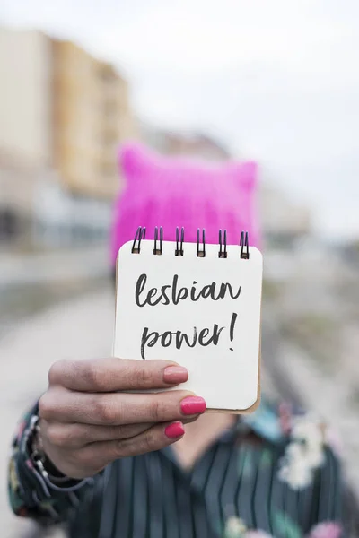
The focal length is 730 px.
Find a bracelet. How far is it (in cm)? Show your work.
Pixel: (47, 464)
Edges: (29, 424), (68, 491)
Size in pixels = √((68 - 29)² + (491 - 424)²) = 78 px
Physical size ≈ 5.4 cm
Depth = focal length · physical size / size in pixels = 730 · 5.4 / 78 = 50.5 cm
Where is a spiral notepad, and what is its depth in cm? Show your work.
Pixel: (193, 312)
Edges: (137, 229), (256, 405)
Size in pixels = √((256 - 137)² + (405 - 229)²) = 212 px
Physical size ≈ 11.9 cm
Depth = focal length · physical size / size in pixels = 730 · 11.9 / 212 = 41.0 cm
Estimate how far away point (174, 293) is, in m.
0.409
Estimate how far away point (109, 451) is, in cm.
42.8
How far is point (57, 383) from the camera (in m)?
0.427
